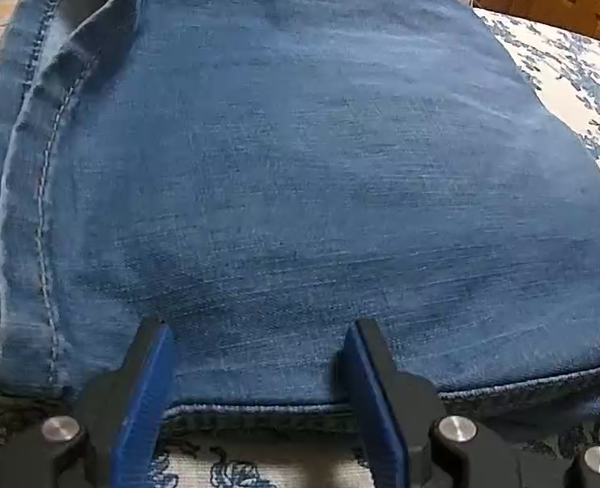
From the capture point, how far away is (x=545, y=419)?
13.7 cm

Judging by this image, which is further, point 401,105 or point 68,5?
point 401,105

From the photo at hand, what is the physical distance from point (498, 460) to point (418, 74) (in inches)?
7.22

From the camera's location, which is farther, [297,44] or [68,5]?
[297,44]

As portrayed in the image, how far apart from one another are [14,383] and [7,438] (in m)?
0.02

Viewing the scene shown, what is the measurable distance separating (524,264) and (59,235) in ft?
0.48

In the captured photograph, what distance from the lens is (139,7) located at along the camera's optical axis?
0.597 ft

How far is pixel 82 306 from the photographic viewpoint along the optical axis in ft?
0.39

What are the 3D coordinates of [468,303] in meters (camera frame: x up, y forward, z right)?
(-0.018, 0.145, 0.051)

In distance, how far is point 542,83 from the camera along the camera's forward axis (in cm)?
35.2

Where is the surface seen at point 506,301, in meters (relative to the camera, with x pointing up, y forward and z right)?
(-0.019, 0.148, 0.066)

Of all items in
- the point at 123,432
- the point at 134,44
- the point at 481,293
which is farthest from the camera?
the point at 134,44

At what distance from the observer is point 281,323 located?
130mm

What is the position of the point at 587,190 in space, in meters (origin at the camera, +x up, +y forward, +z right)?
(0.021, 0.191, 0.126)

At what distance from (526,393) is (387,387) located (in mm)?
60

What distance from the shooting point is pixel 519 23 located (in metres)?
0.47

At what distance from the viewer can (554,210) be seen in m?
0.18

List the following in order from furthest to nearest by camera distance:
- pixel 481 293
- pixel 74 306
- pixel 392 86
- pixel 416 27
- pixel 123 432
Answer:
pixel 416 27, pixel 392 86, pixel 481 293, pixel 74 306, pixel 123 432

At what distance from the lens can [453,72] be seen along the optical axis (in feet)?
0.74

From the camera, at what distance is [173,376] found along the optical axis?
0.379 feet

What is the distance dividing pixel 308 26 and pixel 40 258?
0.16 metres

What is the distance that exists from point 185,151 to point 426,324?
9.1 centimetres
